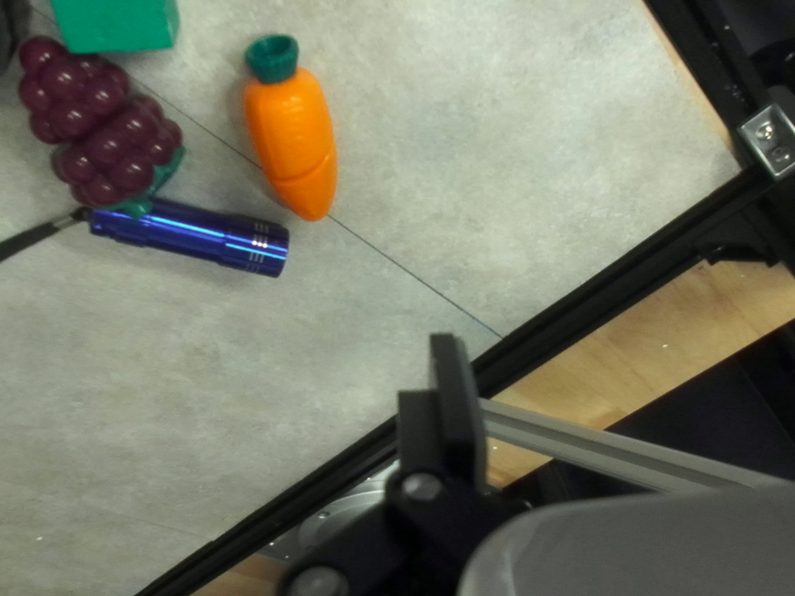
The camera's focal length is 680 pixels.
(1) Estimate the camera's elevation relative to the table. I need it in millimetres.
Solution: 280 millimeters
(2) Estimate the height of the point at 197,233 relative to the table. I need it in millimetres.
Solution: 20 millimeters
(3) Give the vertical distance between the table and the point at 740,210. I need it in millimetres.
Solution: 19 millimeters
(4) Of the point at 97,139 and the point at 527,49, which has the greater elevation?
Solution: the point at 97,139
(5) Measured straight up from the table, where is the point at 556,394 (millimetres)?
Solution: 0 millimeters
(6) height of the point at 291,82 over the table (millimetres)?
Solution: 23 millimeters
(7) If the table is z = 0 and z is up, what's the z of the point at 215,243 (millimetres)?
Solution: 21 millimeters
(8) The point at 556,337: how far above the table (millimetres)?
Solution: 15 millimeters
